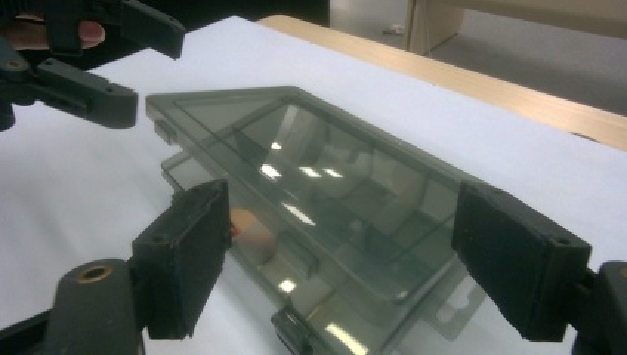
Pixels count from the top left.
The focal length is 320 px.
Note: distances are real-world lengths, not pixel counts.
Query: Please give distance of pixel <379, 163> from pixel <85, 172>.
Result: 26.9cm
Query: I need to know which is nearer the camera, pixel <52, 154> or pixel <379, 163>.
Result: Pixel <379, 163>
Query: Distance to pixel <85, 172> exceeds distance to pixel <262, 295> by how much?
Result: 9.4cm
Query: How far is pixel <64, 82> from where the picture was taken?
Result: 15.4cm
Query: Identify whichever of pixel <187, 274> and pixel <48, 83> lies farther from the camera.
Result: Pixel <48, 83>
